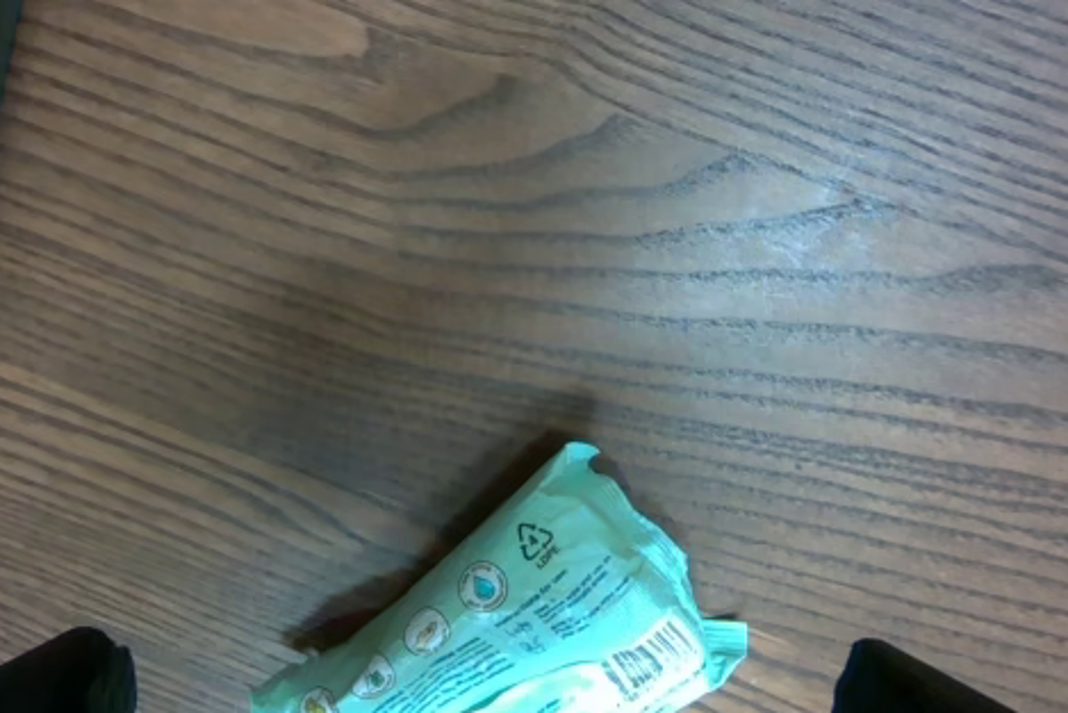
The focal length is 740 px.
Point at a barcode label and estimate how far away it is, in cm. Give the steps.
Pixel: (661, 661)
Opposite edges: (618, 688), (691, 637)
Span in the image = √((691 - 618)² + (688 - 637)²) = 89 px
True span ≈ 2.4 cm
Distance from the camera = focal length · true span / span in the image = 740 · 2.4 / 89 = 20.0 cm
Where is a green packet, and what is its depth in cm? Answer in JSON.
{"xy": [545, 645], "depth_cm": 19.3}
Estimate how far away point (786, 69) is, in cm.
18.3
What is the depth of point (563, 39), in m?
0.187
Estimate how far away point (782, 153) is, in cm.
18.7
